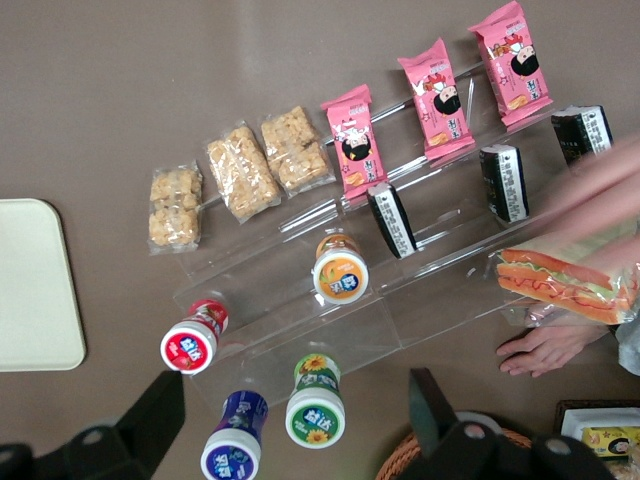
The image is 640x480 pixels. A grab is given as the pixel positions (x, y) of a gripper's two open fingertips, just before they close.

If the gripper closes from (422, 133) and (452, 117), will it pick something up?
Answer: No

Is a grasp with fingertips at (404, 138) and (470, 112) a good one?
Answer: Yes

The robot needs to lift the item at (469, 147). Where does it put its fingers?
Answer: [[403, 119], [460, 89]]

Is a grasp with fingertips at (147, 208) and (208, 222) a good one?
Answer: Yes

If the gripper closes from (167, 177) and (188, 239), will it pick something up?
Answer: No

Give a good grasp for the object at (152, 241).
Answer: [[147, 210], [209, 206]]

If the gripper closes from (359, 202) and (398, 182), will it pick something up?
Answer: Yes

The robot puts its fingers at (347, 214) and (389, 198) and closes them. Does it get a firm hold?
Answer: No

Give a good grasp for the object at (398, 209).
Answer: [[367, 227], [411, 207]]

